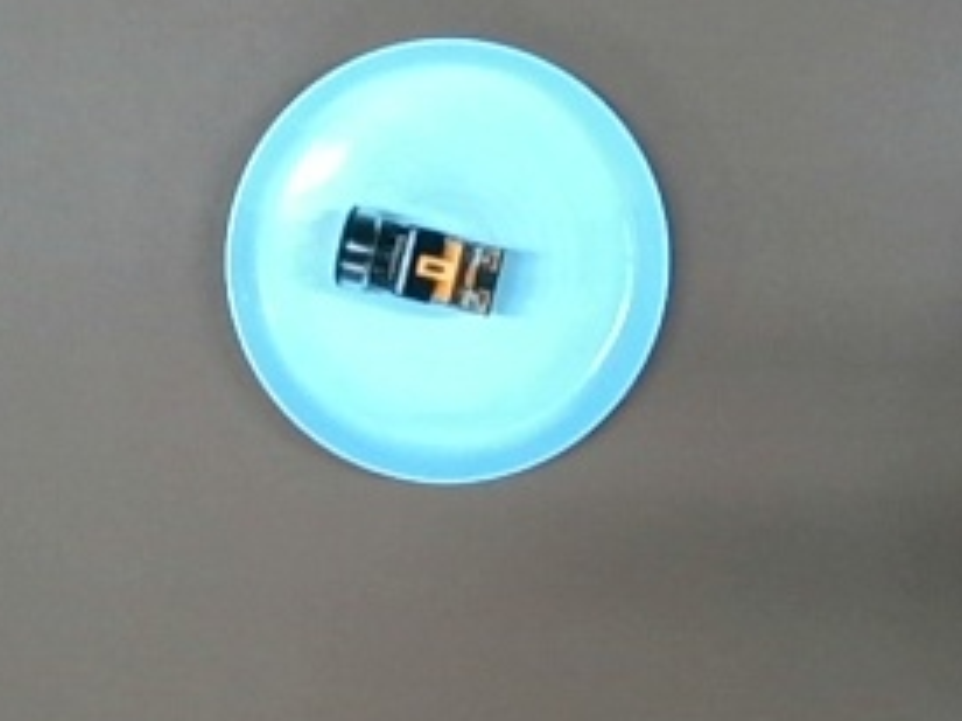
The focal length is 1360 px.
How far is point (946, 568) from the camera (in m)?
0.598
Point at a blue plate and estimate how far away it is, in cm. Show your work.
Location: (474, 141)
Opposite edges: (449, 40), (449, 481)
Size in pixels = 481 - 40 = 441 px
Physical size ≈ 18.6 cm
Depth = focal length * physical size / size in pixels = 1360 * 18.6 / 441 = 57.4 cm
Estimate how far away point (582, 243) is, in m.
0.579
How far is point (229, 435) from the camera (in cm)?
59.7
